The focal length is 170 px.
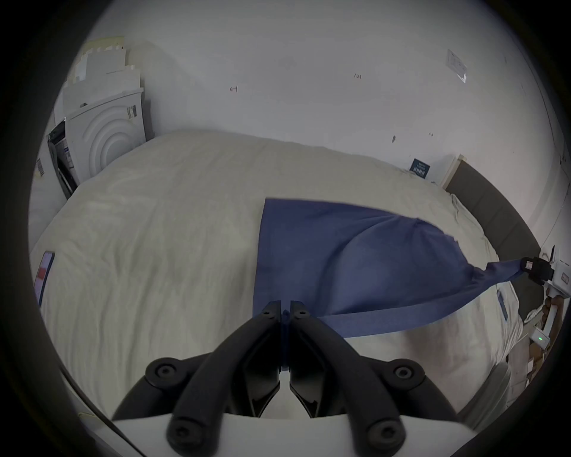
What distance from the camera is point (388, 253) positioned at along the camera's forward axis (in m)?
0.314

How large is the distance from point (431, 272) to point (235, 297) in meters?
0.419

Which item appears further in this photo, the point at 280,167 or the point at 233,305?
the point at 280,167

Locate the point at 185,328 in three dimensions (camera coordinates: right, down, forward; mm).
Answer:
(-137, 135, 176)

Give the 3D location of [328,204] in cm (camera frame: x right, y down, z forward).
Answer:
(10.4, -6.0, 40.0)

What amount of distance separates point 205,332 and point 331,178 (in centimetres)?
54.6

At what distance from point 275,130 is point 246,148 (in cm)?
33.7

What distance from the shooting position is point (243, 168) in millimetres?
496

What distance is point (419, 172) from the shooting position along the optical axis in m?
0.931

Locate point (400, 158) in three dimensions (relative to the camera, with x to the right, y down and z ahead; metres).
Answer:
(0.765, -0.470, 0.896)

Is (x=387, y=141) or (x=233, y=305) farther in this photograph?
(x=387, y=141)

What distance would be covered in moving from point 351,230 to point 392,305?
0.174 metres

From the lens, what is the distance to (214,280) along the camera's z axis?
0.237 metres

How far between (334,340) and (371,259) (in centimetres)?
27.1

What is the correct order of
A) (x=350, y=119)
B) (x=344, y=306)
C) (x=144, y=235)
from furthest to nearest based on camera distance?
(x=350, y=119) → (x=144, y=235) → (x=344, y=306)

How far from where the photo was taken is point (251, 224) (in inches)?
13.01

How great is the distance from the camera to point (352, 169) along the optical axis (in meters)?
0.667

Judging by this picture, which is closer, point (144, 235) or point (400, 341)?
point (400, 341)

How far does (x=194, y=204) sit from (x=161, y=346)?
0.290m

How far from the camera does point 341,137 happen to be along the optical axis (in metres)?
0.860

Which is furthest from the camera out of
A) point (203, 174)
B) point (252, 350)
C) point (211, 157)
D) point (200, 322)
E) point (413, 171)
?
point (413, 171)

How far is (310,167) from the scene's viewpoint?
1.939ft

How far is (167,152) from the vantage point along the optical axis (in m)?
0.528
